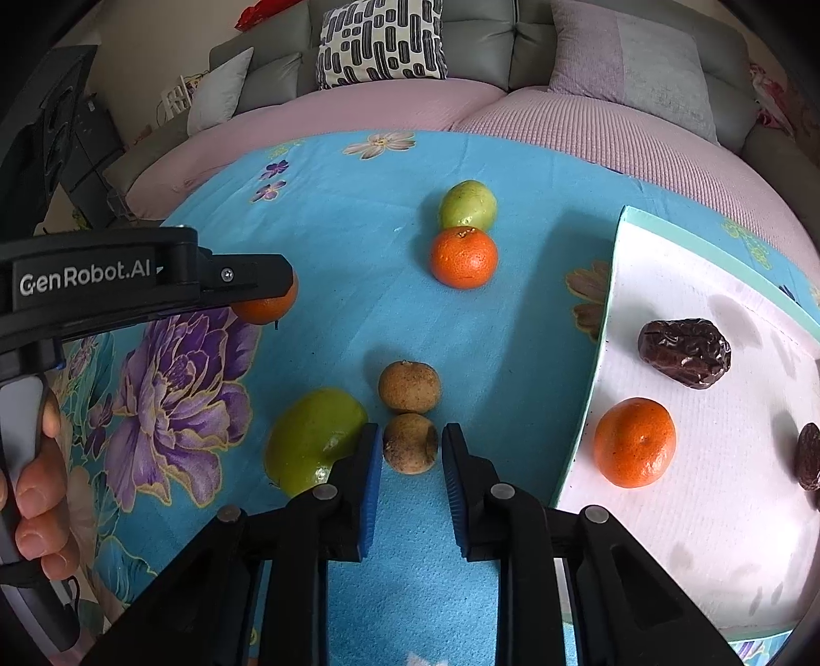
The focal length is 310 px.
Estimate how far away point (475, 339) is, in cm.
15.5
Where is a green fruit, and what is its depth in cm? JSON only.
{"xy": [317, 431], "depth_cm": 11.0}
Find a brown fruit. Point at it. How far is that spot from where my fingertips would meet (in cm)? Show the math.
Where the fingertips would meet: at (411, 439), depth ≈ 12.9 cm
Brown fruit: at (411, 438), depth ≈ 12.0 cm
Forward = object depth - fingertip depth = 12.0 - 12.9 = -0.9 cm
Right of the fingertips ≈ 0.0 cm
Down from the fingertips ≈ -0.3 cm
Distance = √(forward² + right² + down²) = √((-0.9)² + 0.0² + (-0.3)²) = 0.9 cm
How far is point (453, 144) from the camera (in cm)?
27.9
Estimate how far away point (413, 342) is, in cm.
15.9
